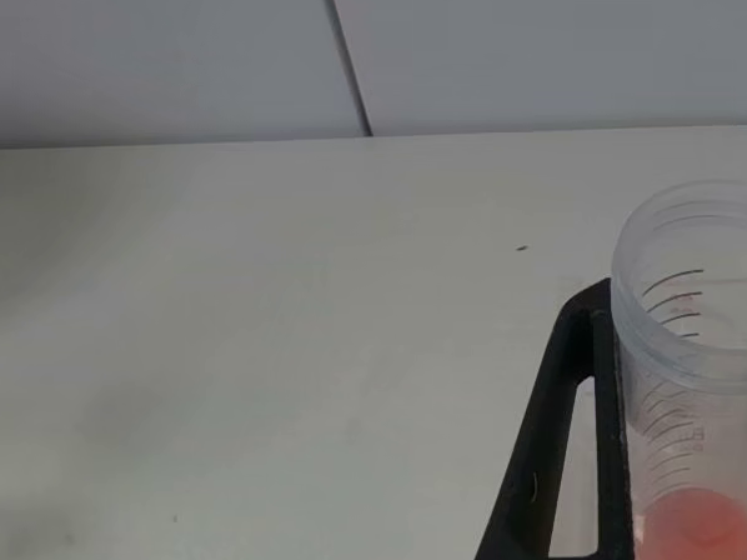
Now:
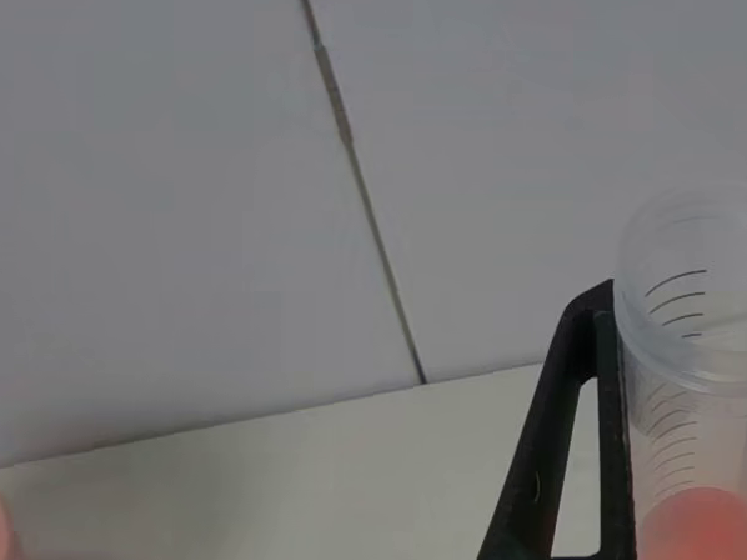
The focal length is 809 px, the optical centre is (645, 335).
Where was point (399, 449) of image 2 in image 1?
[308, 199]
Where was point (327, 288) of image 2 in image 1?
out of view
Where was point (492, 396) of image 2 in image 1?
[444, 160]
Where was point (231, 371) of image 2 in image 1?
[121, 69]
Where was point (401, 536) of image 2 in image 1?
[272, 293]
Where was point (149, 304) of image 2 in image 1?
out of view
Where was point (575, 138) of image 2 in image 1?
out of view
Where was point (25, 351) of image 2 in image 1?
out of view
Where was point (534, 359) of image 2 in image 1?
[509, 126]
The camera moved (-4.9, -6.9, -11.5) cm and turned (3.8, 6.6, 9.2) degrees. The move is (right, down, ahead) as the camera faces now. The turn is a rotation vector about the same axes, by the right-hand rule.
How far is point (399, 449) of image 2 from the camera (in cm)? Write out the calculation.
Match in image 1: (308, 199)
Lens distortion: small
With the camera's turn undone = (308, 199) rotated by (-3.8, -6.6, -9.2) degrees = (181, 313)
Shift in x = 181 − 399 = -218 px
Pixels from centre = 181 − 645 = -464 px
Depth = (focal length × move right − pixels from centre × move ahead) ÷ shift = (809 × (-4.9) − (-464) × (-11.5)) ÷ (-218) = (-3964.1 − 5336) ÷ (-218) = -9300.1 ÷ (-218) = 42.7 cm
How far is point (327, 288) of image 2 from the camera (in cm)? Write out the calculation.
Match in image 1: out of view, so can't triangulate
Depth by eye ≈ 40.5 cm
